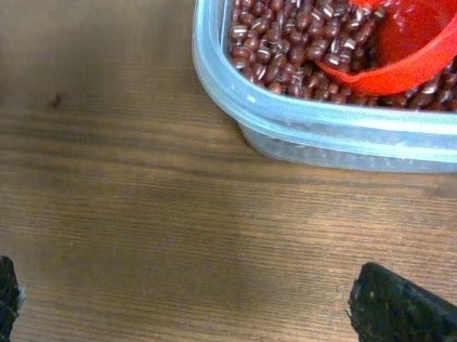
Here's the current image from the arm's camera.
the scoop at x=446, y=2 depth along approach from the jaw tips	6.8 centimeters.
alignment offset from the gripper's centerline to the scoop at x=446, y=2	9.4 centimeters to the right, 6.7 centimeters up.
